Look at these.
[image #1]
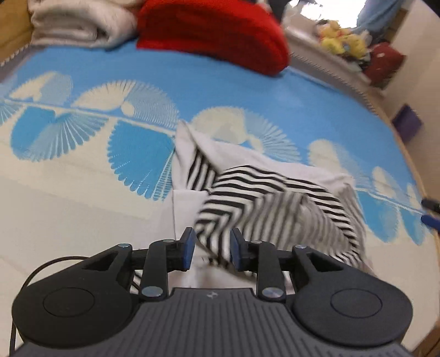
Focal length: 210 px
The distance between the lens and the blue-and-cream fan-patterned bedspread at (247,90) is 585 millimeters.
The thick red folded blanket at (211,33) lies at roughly 554 millimeters from the camera.
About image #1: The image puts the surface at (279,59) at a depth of 626 millimeters.
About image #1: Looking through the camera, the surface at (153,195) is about 325 millimeters away.
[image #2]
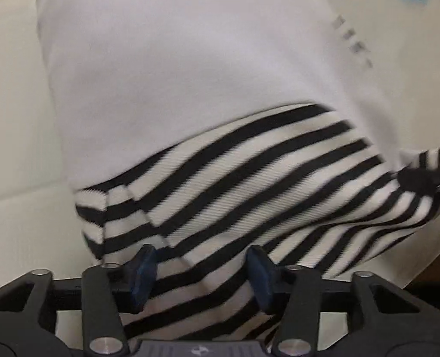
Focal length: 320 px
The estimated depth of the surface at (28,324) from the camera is 59 millimeters.
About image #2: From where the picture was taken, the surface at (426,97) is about 396 millimeters away.
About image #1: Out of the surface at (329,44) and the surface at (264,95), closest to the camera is the surface at (264,95).
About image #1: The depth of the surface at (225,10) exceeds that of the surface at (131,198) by 157 millimeters.
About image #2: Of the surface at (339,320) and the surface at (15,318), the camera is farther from the surface at (339,320).
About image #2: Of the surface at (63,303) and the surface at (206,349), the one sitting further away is the surface at (63,303).
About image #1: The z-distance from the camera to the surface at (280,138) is 497 millimeters.
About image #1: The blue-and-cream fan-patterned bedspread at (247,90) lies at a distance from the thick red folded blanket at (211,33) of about 250 millimeters.
